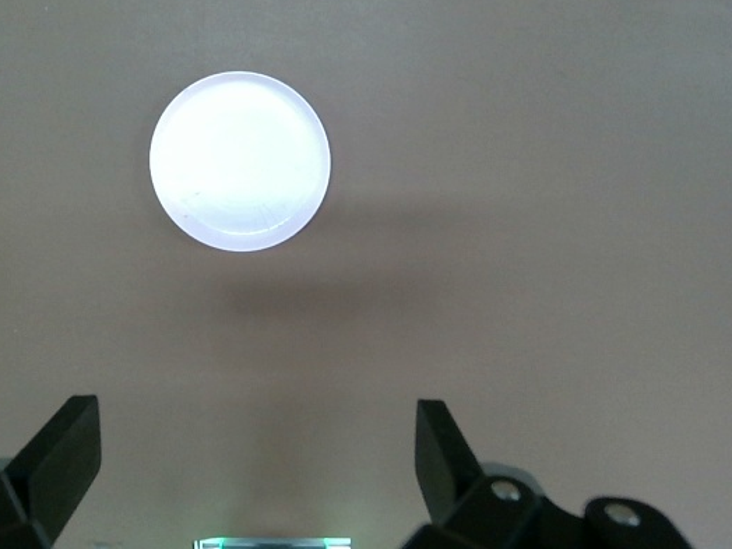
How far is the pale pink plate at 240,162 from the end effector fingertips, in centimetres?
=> ~41.9 centimetres
